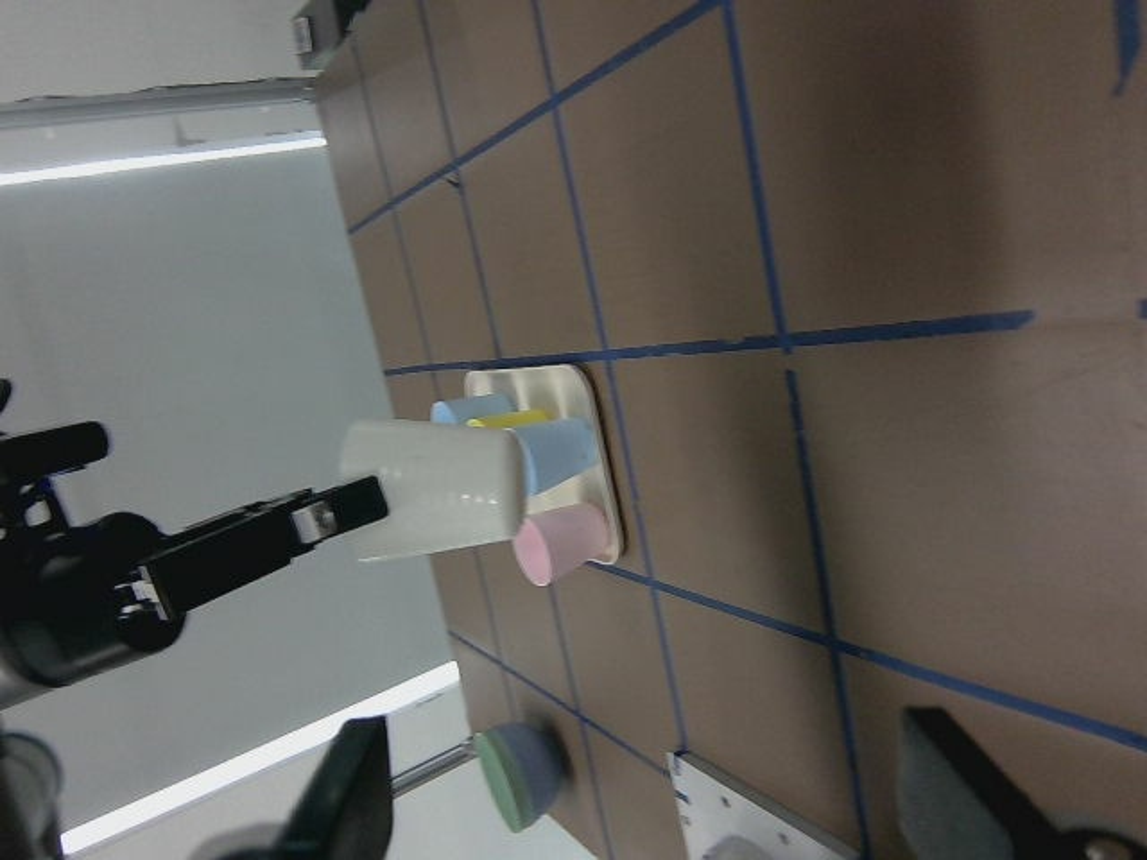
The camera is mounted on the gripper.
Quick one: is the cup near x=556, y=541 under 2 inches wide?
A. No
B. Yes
A.
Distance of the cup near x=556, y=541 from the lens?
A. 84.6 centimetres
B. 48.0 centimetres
A.
